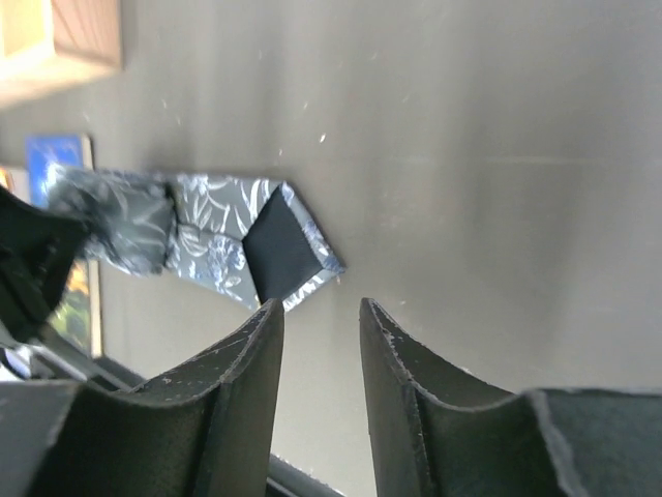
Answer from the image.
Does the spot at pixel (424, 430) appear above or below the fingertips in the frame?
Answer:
Below
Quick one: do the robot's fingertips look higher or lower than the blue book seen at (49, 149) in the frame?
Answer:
Lower
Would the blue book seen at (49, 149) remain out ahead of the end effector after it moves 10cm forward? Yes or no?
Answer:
Yes
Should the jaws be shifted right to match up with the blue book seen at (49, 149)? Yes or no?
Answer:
No
